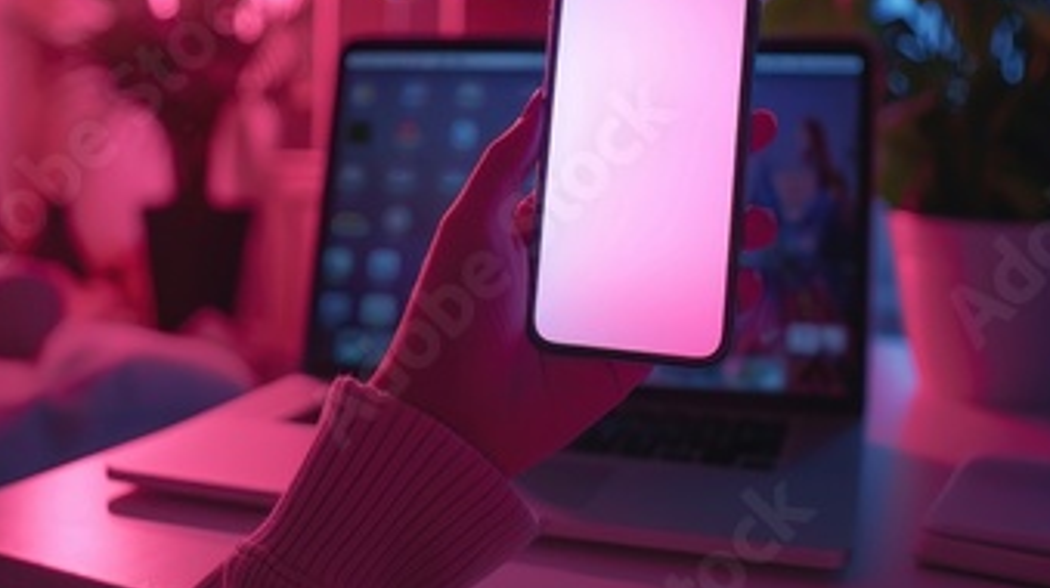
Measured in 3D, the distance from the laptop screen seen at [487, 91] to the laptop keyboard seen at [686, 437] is 22.2 cm.
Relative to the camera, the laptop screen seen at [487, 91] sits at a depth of 99.6 cm.
